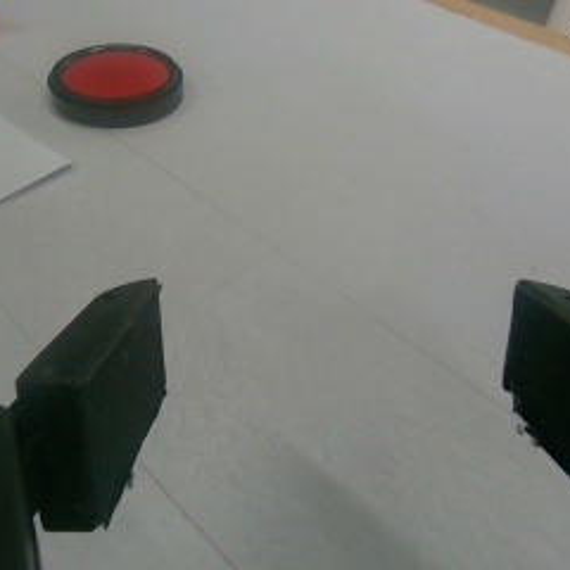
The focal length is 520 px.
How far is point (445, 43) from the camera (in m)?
0.358
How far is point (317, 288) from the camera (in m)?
0.196
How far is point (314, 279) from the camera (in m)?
0.199
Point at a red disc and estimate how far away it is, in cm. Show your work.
Position in the image: (110, 74)
Opposite edges: (62, 74), (169, 74)
Apparent size = 169 - 62 = 107 px
Real size ≈ 5.5 cm
Distance from the camera = focal length * real size / apparent size = 520 * 5.5 / 107 = 26.7 cm
